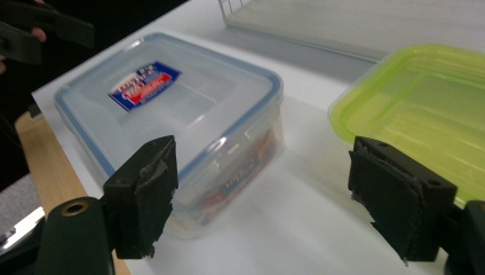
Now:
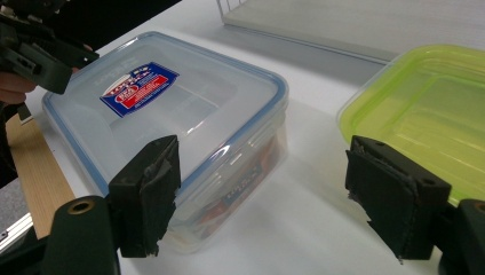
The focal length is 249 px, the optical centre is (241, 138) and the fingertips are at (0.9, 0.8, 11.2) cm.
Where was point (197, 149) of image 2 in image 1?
[196, 141]
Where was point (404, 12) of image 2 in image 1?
[398, 13]
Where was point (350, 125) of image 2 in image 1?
[340, 119]
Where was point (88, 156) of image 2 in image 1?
[98, 147]
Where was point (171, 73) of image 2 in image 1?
[174, 72]
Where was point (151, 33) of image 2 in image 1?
[156, 35]
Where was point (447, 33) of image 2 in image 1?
[439, 34]
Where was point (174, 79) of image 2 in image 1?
[177, 77]
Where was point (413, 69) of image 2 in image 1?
[402, 67]
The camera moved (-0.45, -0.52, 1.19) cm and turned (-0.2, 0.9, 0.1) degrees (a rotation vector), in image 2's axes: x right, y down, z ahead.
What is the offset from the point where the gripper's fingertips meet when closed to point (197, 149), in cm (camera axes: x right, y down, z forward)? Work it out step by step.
In image 1: (196, 141)
Lens distortion: small
Corrected for the turn = (196, 141) rotated by (0.2, -0.9, -0.1) degrees = (192, 140)
Parallax in y = 140 − 149 = -9 px, too small to triangulate
Depth ≈ 13.8 cm
Right of the camera = (x − centre x) × depth / focal length = (197 − 241) × 13.8 / 249 = -2.4 cm
Down from the camera = (y − centre y) × depth / focal length = (149 − 138) × 13.8 / 249 = 0.6 cm
From the fingertips = (right, down, depth) − fingertips = (-2.4, 0.6, 13.8) − (0.9, 0.8, 11.2) = (-3.3, -0.2, 2.6) cm
Would the fingertips close on that exact spot? no
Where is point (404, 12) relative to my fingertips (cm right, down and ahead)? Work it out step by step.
In image 1: (398, 13)
Lens distortion: small
Corrected for the turn = (398, 13) rotated by (0.2, -0.9, -0.1) degrees = (393, 13)
Parallax in x = 393 − 404 = -11 px
Pixels from centre = 393 − 241 = 152 px
Depth = (focal length × move right − pixels from centre × move ahead) / parallax = (249 × (-0.45) − 152 × 1.19) / (-11) = (-112.05 − 180.88) / (-11) = -292.93 / (-11) = 26.6 cm
Right of the camera ≈ 17.6 cm
Down from the camera ≈ -13.6 cm
From the fingertips = (right, down, depth) − fingertips = (17.6, -13.6, 26.6) − (0.9, 0.8, 11.2) = (16.7, -14.4, 15.4) cm
Would the fingertips close on that exact spot? no
